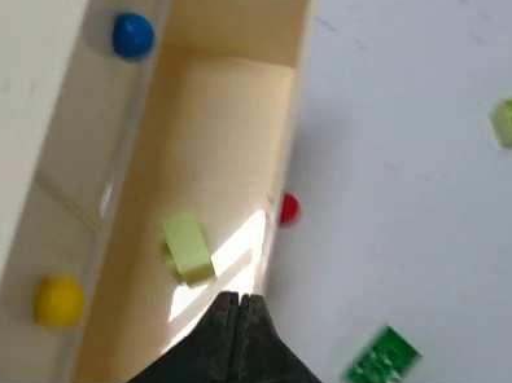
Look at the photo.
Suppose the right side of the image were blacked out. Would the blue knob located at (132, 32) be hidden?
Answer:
no
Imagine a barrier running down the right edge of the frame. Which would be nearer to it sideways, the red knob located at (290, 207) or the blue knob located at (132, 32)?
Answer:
the red knob
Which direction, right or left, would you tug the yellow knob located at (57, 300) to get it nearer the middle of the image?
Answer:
right
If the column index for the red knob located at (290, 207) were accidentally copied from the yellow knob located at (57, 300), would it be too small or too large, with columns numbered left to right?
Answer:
too small
